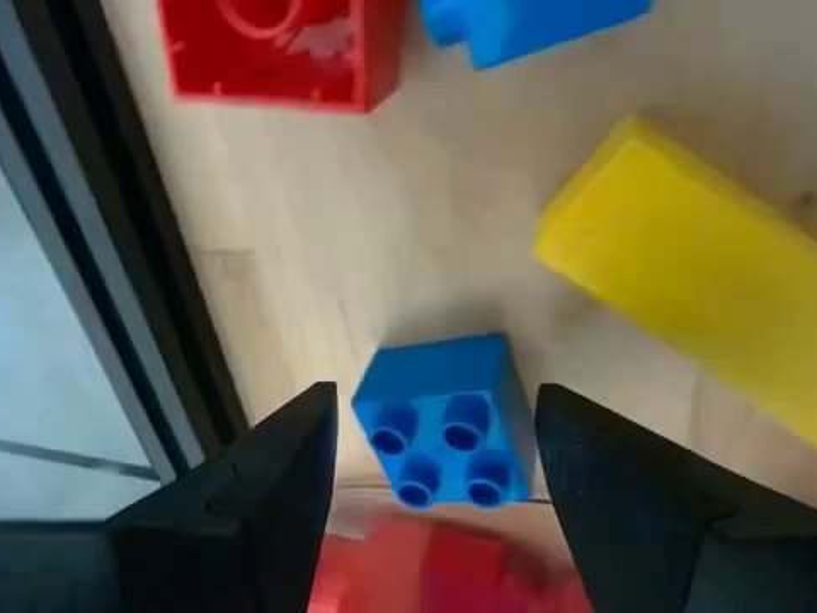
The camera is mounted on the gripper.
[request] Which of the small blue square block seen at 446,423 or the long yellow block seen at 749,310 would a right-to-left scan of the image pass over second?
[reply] the small blue square block
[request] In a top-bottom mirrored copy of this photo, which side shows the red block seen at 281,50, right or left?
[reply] left
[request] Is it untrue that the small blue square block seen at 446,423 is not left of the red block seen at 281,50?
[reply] no
